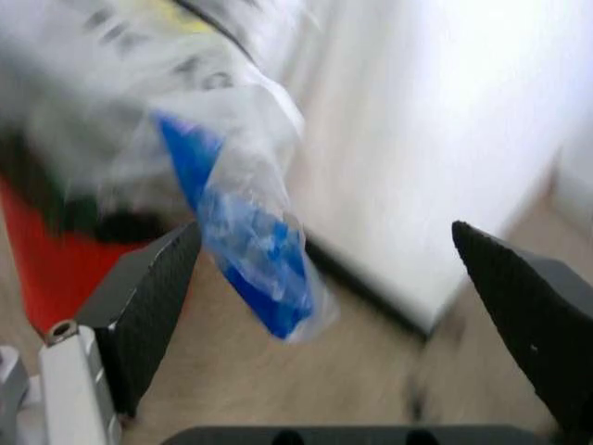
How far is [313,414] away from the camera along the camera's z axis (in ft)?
1.309

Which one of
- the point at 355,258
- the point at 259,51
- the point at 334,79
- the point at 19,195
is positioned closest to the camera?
the point at 19,195

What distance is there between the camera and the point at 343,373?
1.493 feet

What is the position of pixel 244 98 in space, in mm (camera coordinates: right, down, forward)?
(-38, -73, 233)

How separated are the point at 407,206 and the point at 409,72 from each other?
0.155 meters

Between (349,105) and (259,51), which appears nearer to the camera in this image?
(259,51)

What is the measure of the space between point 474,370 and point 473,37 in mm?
465

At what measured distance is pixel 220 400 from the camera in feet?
1.189

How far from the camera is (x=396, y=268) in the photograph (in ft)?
1.743

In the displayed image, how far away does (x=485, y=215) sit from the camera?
45.7 cm

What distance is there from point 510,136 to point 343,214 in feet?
0.832

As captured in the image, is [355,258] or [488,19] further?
[355,258]

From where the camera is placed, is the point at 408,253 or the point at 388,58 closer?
the point at 388,58

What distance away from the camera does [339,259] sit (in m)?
0.555

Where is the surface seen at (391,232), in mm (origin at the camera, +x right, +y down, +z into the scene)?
(166, 10, 509)

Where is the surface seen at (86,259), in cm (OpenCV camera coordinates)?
(-17.3, 2.2, 25.0)

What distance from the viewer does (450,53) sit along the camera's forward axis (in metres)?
0.395

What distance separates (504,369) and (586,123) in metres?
0.418

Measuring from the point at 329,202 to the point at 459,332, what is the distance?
377 millimetres

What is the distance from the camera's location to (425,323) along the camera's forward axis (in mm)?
552

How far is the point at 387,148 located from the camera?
46.2 cm

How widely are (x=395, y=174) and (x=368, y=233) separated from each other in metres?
0.091

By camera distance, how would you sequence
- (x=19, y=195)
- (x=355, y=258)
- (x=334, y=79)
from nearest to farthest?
(x=19, y=195)
(x=334, y=79)
(x=355, y=258)
